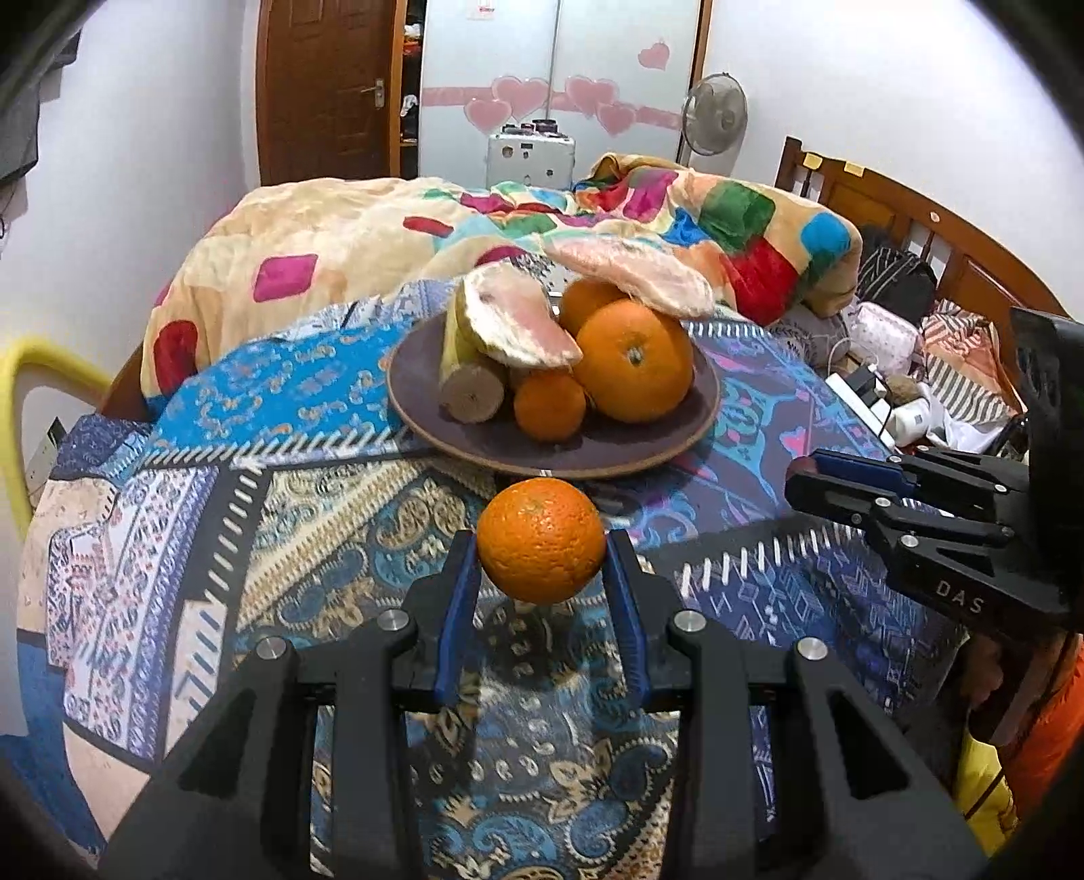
**Question:** Where should a text box go to avoid covering the patterned cloth @ column 299, row 248, right or left?
1) right
2) left
**Answer:** 1) right

**Question:** Is the patterned cloth @ column 299, row 248 farther from the right or left edge of the photo?
1) right
2) left
**Answer:** 1) right

